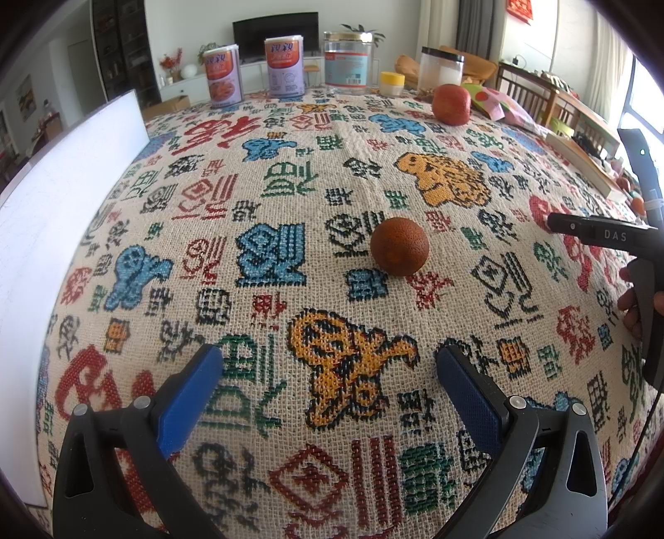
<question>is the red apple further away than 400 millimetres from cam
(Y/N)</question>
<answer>N</answer>
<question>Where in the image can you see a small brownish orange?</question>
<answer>x=399, y=246</answer>
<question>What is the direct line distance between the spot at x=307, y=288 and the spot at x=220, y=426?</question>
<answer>roughly 82 millimetres</answer>
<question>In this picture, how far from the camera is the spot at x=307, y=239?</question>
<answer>roughly 156 millimetres</answer>
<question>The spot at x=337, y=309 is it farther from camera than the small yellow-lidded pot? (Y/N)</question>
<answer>N</answer>
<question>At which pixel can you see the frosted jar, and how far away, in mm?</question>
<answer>x=441, y=69, 326 millimetres</answer>
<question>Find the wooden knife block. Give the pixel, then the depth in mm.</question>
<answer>I can't find the wooden knife block in this picture.</answer>
